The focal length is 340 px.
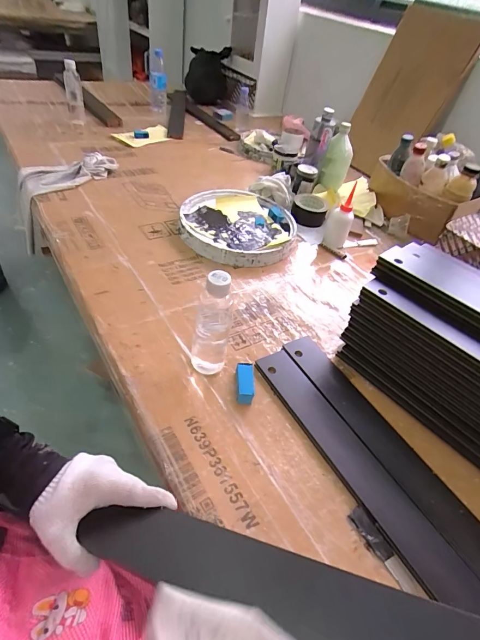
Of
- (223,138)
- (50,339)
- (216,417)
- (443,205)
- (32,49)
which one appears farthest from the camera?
(32,49)

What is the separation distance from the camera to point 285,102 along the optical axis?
60.59 inches

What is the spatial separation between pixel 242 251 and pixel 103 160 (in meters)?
0.461

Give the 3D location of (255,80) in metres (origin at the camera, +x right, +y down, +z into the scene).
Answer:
(0.054, -0.864, 1.243)

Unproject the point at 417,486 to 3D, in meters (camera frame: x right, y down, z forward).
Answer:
(0.246, 0.231, 0.477)

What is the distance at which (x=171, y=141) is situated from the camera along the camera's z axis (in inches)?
43.22

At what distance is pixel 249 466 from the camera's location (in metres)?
0.462

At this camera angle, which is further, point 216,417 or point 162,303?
point 162,303

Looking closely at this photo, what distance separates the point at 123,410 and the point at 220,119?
1.155 metres

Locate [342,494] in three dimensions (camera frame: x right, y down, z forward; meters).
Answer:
(0.136, 0.232, 0.456)

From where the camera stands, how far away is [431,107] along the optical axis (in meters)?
0.991

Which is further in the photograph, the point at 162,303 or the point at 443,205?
the point at 443,205

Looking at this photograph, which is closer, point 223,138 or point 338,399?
point 338,399

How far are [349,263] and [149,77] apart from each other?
1.452 m

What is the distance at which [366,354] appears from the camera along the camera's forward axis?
0.599 m

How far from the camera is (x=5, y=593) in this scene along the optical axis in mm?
331

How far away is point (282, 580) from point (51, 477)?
0.252 meters

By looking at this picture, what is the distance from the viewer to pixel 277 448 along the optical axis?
49.2 cm

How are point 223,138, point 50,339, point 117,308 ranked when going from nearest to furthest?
point 117,308 < point 223,138 < point 50,339

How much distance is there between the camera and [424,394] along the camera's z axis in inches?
22.04

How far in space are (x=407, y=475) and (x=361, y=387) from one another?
0.150 metres

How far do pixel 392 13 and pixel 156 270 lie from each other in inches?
46.03

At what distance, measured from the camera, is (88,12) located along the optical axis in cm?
135.5
